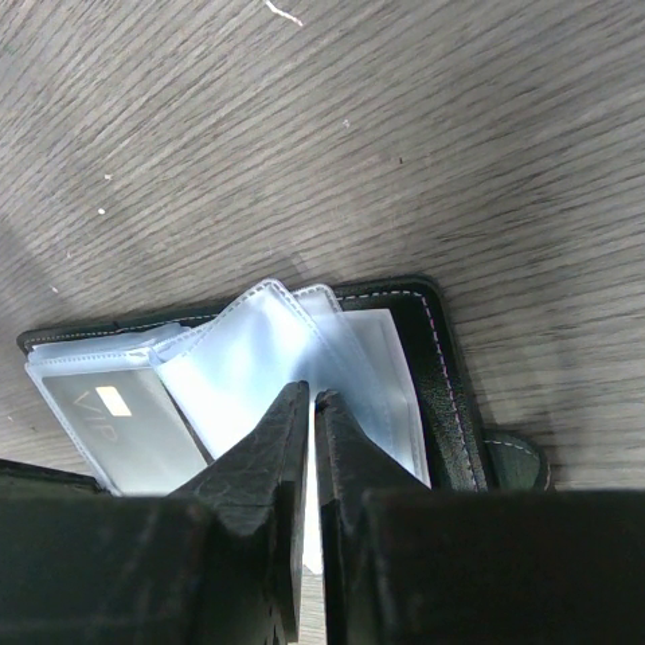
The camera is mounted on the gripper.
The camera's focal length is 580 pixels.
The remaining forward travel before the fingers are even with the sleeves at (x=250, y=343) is 1.0 centimeters.
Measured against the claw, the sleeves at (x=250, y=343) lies left.
